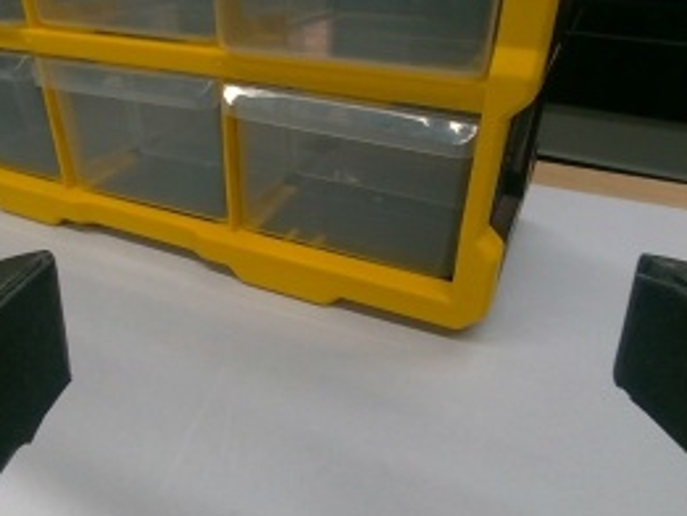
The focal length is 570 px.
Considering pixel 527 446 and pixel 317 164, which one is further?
pixel 317 164

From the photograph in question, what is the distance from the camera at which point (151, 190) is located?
319mm

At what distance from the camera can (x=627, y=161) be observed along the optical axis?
60.17 inches

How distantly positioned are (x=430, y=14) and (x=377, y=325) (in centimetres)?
14.2

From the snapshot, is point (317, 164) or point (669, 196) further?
point (669, 196)

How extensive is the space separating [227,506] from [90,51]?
0.724 feet

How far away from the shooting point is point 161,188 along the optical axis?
12.37 inches

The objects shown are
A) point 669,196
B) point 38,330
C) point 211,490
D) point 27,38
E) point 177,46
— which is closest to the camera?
point 38,330

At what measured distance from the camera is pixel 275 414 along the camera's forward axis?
0.760 feet

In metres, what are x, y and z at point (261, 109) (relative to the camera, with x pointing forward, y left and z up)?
(0.247, 0.036, 0.065)

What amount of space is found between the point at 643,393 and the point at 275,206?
0.721ft

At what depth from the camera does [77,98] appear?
1.001 ft

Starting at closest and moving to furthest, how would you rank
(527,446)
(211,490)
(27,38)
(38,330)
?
(38,330), (211,490), (527,446), (27,38)

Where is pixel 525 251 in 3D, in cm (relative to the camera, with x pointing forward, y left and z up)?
(34.7, -10.6, 0.4)

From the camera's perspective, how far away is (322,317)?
286 mm

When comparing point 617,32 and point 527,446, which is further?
point 617,32

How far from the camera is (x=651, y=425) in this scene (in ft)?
0.778

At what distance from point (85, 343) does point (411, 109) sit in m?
0.182

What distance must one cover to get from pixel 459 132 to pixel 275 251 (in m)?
0.112

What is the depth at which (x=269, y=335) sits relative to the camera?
0.897ft

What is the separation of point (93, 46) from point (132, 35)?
0.022 meters

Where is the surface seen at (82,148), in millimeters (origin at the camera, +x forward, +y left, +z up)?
(324, 153, 64)

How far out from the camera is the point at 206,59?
0.812 ft
